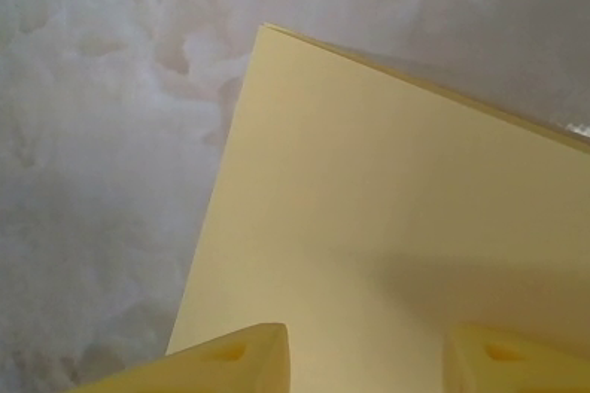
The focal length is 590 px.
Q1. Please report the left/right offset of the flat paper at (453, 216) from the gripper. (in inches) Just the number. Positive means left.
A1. -0.6

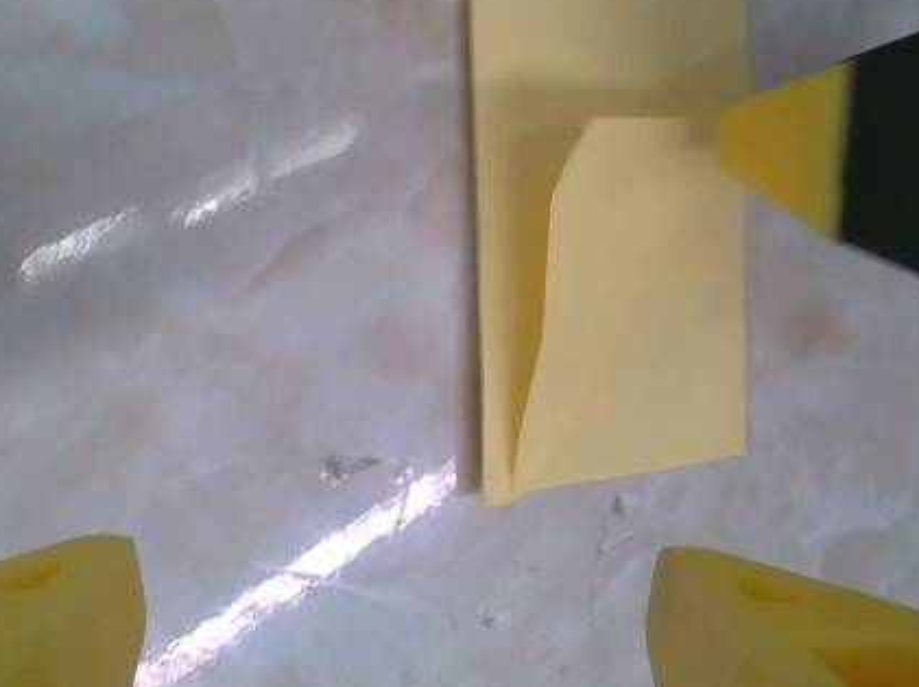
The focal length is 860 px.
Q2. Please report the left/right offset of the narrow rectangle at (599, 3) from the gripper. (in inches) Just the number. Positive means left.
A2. -2.0

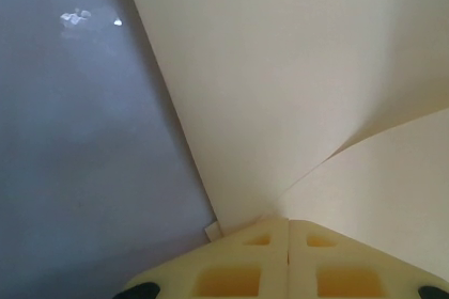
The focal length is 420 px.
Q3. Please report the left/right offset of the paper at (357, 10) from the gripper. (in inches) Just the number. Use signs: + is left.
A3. -0.6

